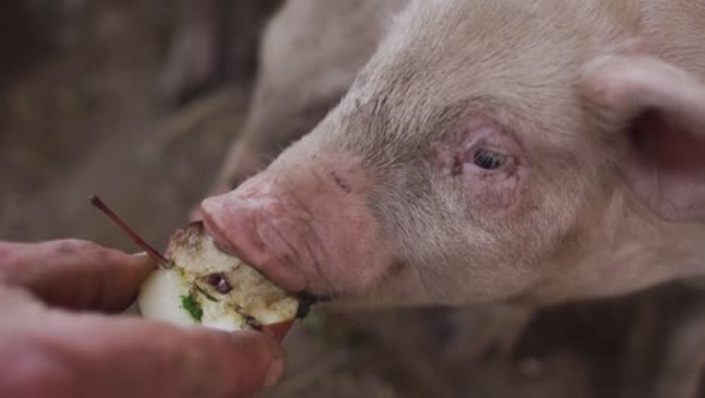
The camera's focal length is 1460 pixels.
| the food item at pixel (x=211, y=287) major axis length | 3.6 inches. |
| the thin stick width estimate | 0.1 inches. |
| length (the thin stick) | 1.5 inches. |
